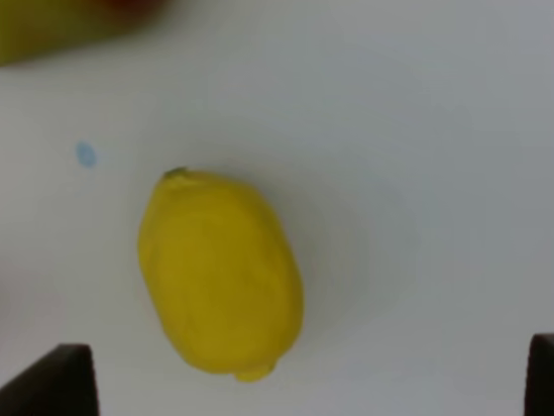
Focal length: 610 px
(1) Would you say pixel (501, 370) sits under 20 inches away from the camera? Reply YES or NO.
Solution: YES
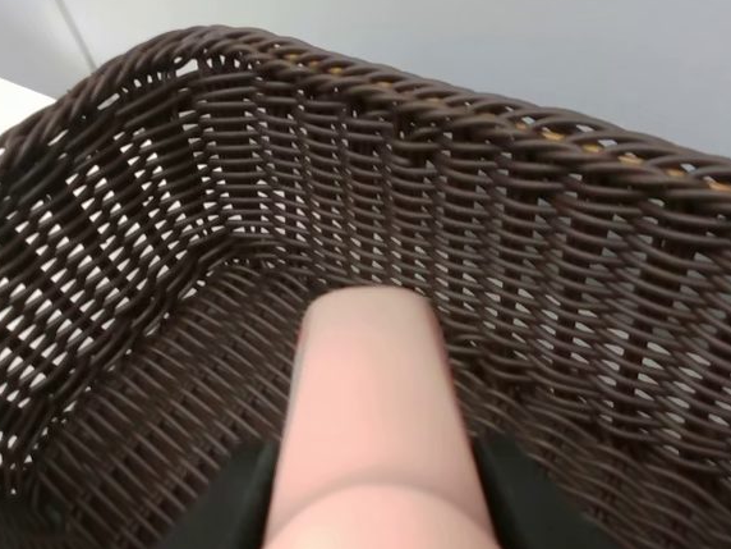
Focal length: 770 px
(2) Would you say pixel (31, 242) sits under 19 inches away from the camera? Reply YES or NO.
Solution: YES
